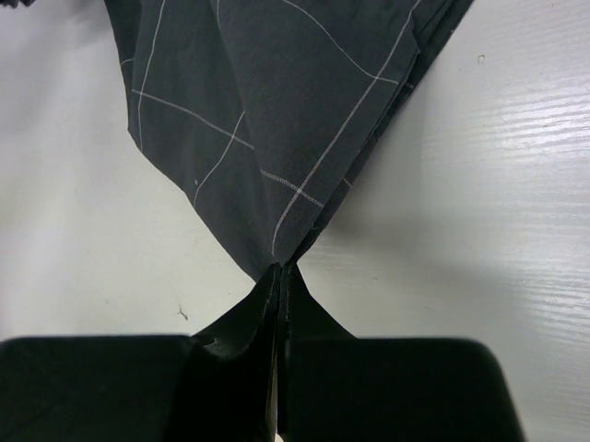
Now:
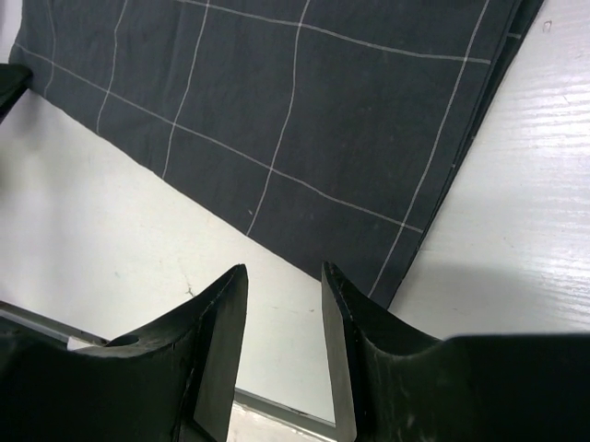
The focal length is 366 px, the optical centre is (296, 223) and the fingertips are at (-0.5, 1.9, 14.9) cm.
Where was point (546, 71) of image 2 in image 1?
[483, 96]
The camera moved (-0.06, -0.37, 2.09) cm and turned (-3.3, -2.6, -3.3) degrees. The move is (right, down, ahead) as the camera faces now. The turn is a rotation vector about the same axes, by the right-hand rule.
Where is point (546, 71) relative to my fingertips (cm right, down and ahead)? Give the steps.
Same point in image 1: (483, 96)
Lens distortion: small
Without the rotation = (483, 96) rotated by (3.3, 2.6, 3.3) degrees = (517, 80)
Shift in x = 517 - 546 = -29 px
Pixels from centre = 517 - 296 = 221 px
Depth = (focal length * move right - pixels from centre * move ahead) / shift = (366 * (-0.06) - 221 * 2.09) / (-29) = (-21.96 - 461.89) / (-29) = -483.85 / (-29) = 16.7 cm
Right of the camera ≈ 11.6 cm
Down from the camera ≈ -7.1 cm
From the fingertips = (right, down, depth) - fingertips = (11.6, -7.1, 16.7) - (-0.5, 1.9, 14.9) = (12.1, -9.0, 1.8) cm
Would closing now pinch that exact spot? no
